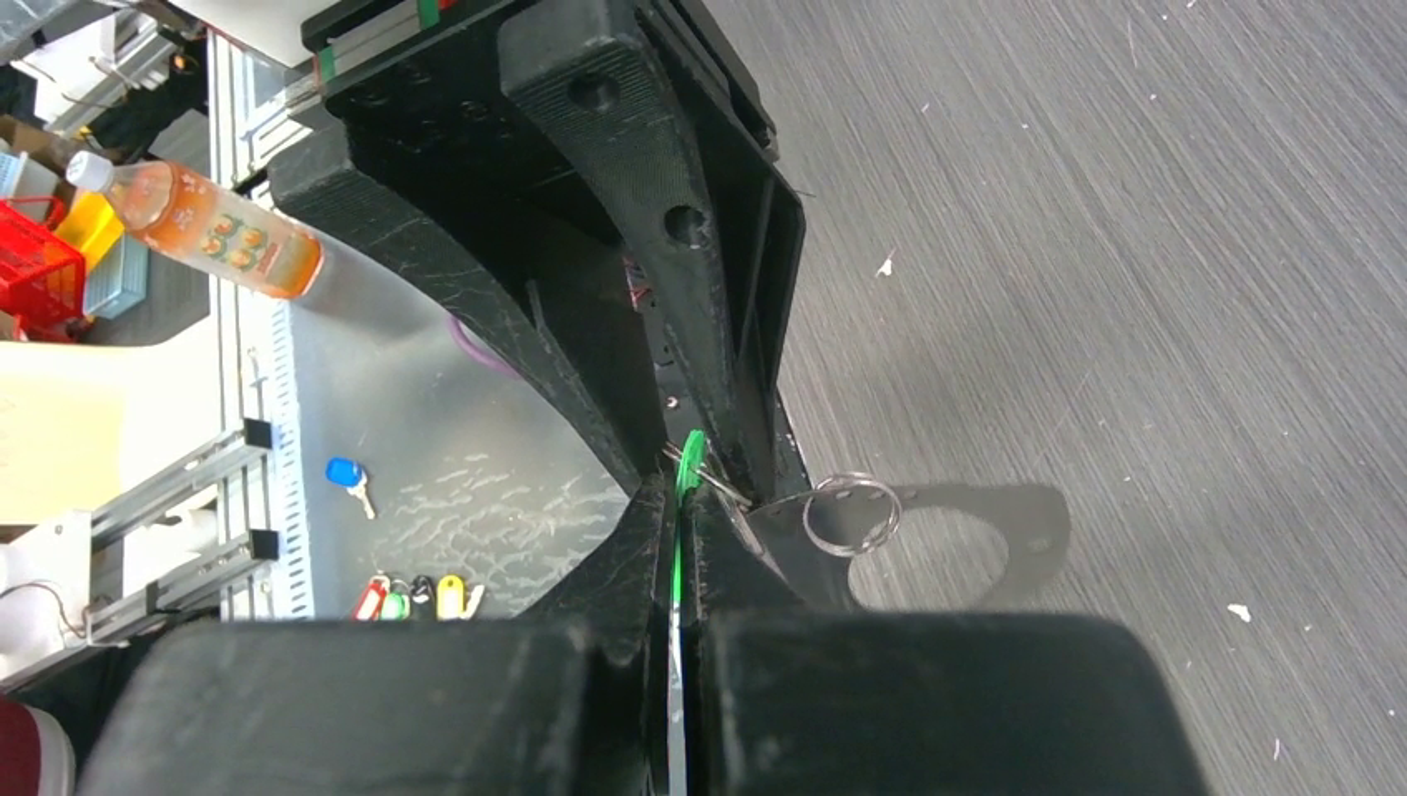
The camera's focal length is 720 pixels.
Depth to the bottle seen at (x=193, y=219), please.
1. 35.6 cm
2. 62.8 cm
2

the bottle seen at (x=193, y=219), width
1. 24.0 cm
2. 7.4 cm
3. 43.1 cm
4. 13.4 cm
2

